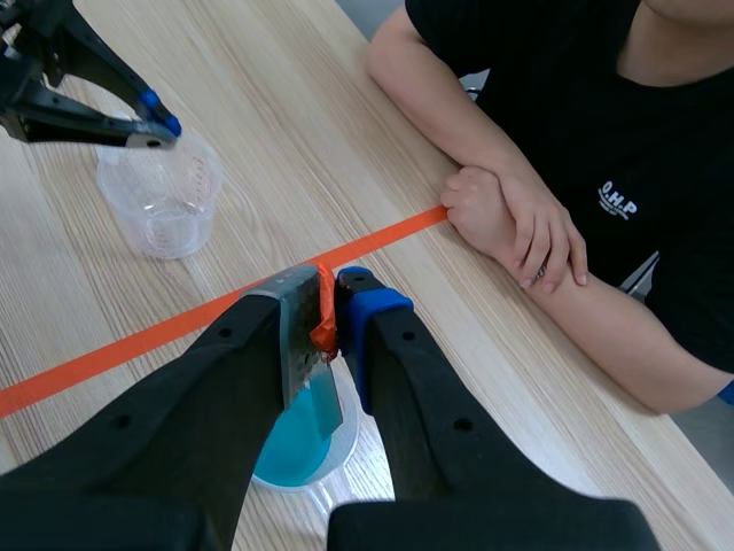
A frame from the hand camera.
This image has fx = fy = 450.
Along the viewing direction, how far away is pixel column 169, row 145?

Looks like 0.278 metres.

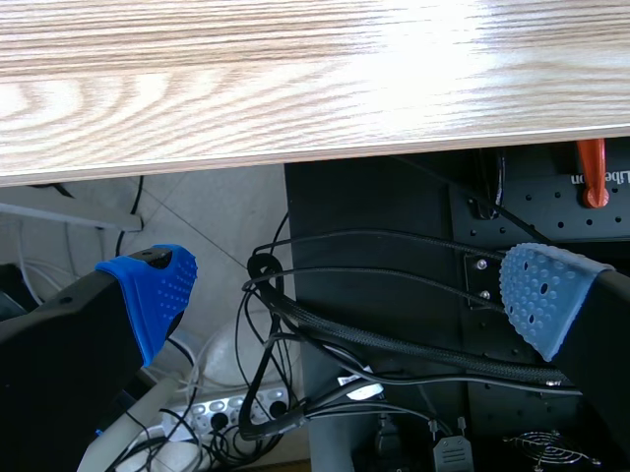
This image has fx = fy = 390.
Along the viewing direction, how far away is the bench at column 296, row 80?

Looks like 0.149 metres.

